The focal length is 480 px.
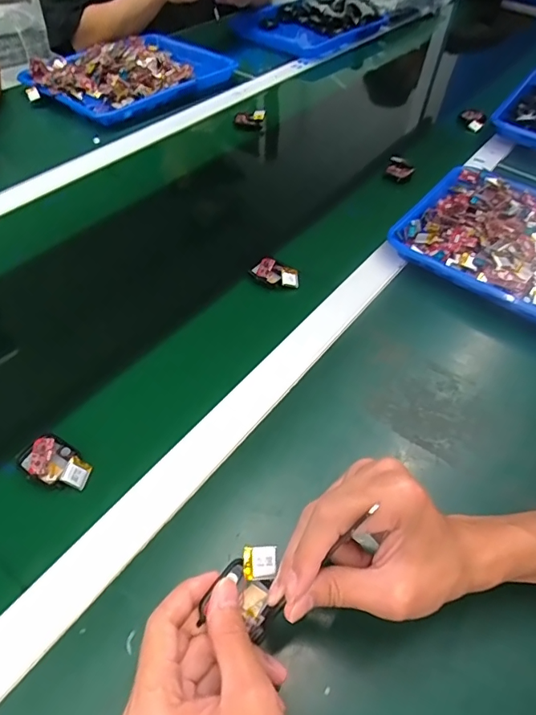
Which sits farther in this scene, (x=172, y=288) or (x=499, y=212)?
(x=172, y=288)

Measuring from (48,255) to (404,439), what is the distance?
1.127 m

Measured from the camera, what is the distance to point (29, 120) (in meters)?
0.777

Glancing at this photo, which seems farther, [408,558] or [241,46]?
[241,46]

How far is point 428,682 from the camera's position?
1.015ft

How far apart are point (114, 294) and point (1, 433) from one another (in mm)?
500

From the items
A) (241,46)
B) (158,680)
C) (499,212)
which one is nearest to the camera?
(158,680)

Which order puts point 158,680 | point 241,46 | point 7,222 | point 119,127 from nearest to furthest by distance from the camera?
point 158,680 → point 119,127 → point 241,46 → point 7,222

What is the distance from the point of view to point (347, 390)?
1.476 feet

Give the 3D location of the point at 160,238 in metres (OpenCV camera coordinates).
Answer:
(-0.300, -0.334, 1.333)

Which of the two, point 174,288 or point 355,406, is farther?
point 174,288

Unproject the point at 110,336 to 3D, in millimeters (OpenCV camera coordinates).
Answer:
(-468, -63, 1409)

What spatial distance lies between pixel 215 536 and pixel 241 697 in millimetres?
128

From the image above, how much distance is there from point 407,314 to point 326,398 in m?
0.152

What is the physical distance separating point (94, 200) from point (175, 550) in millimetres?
1078

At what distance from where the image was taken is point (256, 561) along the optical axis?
11.76 inches

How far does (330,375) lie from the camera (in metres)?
0.456

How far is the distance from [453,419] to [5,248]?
3.826 ft

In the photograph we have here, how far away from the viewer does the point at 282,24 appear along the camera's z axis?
1104mm

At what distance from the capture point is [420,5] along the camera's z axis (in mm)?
1156

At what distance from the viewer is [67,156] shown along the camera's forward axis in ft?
2.414

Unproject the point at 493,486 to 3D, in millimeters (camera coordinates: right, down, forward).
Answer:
(190, 109, 401)

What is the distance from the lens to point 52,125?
0.772 m
